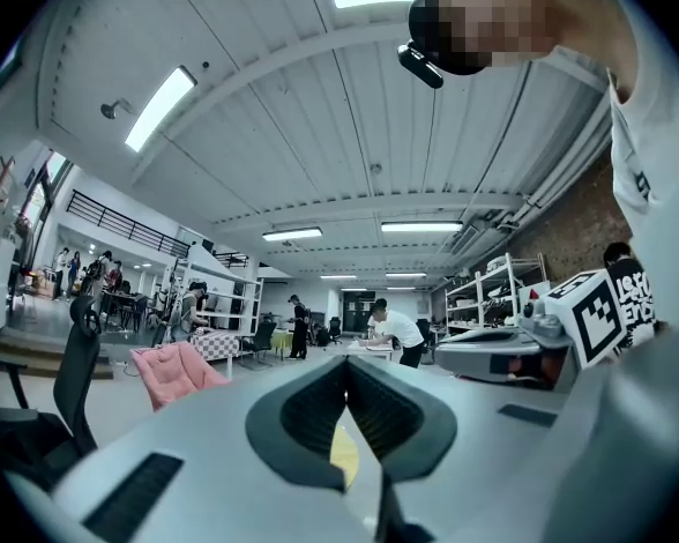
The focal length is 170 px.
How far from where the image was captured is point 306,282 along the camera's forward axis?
529.0 cm

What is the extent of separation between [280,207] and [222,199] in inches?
41.05

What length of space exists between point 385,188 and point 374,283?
11.153ft

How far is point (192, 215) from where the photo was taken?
9.507ft

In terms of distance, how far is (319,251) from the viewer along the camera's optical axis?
182.94 inches

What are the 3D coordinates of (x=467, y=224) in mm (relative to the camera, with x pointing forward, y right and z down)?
(2783, 2415, -894)

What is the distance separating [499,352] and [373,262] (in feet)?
16.077

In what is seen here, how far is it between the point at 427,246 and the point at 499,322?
2.407 m

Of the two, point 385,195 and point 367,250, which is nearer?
point 385,195

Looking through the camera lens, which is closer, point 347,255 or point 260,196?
point 260,196

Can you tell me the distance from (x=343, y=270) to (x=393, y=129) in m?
4.046

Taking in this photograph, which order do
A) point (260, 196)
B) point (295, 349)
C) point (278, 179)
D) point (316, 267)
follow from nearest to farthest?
point (278, 179) < point (260, 196) < point (295, 349) < point (316, 267)

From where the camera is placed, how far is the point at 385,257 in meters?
4.606

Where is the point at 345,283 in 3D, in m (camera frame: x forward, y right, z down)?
(5.418, 0.197, 0.381)

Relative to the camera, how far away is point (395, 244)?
160.32 inches

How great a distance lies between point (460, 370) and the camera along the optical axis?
0.120m

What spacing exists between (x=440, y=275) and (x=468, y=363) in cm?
541.1

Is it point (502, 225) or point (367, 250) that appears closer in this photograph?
point (502, 225)

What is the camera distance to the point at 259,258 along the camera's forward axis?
4858 mm

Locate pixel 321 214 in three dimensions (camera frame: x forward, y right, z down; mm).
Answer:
(2695, -289, -915)

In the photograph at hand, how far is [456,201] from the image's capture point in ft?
6.974

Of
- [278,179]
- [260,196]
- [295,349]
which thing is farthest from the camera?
[295,349]

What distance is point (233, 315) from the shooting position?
3468 millimetres
